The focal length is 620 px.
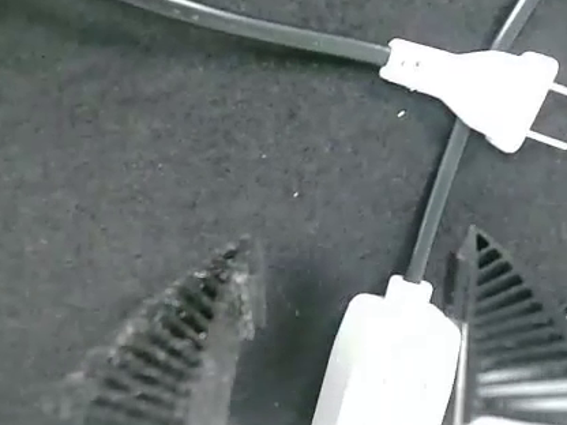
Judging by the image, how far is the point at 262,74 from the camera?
0.146m

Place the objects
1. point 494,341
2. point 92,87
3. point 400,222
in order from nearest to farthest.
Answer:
point 494,341, point 92,87, point 400,222

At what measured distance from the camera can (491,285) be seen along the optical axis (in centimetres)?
10.8

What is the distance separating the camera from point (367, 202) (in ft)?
0.535

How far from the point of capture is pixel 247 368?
0.567 ft

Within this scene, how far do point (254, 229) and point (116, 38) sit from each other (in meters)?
0.057

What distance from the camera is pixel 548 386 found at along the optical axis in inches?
3.45

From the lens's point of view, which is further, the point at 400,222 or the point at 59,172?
the point at 400,222

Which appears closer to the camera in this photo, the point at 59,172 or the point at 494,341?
the point at 494,341

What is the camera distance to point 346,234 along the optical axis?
6.50 inches

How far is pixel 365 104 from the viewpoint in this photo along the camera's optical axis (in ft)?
0.505

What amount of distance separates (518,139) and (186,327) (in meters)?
0.094

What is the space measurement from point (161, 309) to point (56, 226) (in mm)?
57

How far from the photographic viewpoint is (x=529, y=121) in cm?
14.8

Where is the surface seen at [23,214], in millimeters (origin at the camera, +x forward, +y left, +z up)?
(147, 60, 0)

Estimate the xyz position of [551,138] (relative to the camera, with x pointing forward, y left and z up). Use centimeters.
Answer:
(16.7, -7.4, 2.0)

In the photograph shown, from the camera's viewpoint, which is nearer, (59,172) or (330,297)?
(59,172)

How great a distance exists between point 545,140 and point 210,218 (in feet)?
0.306

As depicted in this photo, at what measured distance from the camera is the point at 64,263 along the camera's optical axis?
0.503 ft

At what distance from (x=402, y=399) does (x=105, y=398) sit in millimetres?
91

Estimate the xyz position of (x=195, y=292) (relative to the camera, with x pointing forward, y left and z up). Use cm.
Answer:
(11.1, 1.5, -1.4)

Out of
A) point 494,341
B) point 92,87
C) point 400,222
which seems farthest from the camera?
point 400,222

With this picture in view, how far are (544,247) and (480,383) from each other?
0.102 meters
